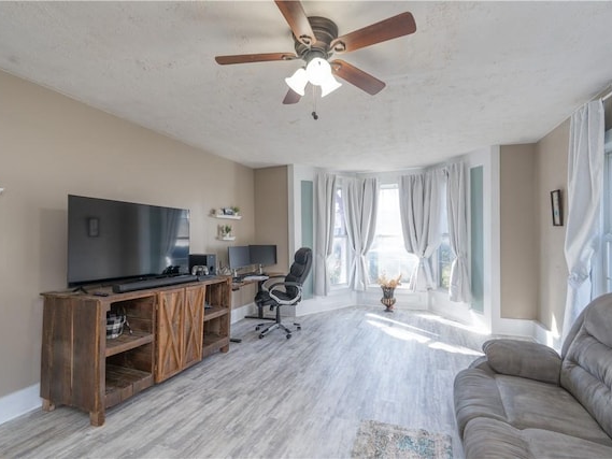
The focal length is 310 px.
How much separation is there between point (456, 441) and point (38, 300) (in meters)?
3.19

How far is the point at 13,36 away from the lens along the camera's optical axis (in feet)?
5.89

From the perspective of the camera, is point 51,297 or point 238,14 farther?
point 51,297

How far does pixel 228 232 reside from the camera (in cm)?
466

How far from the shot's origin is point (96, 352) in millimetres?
2131

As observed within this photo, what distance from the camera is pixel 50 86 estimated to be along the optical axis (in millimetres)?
2404

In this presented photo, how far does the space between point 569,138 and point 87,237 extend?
444cm

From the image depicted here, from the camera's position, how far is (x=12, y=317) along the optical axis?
219 cm

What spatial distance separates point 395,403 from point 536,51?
2.70 meters

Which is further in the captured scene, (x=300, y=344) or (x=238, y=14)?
(x=300, y=344)

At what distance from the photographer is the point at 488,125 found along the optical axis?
3431 mm

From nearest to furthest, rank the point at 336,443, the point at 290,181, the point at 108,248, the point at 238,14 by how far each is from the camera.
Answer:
the point at 238,14 < the point at 336,443 < the point at 108,248 < the point at 290,181

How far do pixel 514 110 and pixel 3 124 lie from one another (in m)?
4.28

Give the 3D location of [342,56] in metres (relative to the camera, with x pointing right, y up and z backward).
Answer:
(0.24, 1.17, -2.10)

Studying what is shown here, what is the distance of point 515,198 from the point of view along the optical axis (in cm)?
417

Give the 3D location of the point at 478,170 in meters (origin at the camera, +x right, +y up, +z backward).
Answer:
(2.48, 0.85, -4.55)

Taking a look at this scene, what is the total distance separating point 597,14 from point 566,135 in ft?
6.33

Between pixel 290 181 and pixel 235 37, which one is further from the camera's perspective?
pixel 290 181

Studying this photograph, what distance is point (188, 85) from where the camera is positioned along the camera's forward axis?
242cm

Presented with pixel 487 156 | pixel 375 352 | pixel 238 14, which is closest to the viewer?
pixel 238 14

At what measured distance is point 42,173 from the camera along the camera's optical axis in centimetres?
239

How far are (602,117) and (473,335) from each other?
9.40ft

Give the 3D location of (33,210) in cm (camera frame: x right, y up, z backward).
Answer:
(-212, 15, -233)
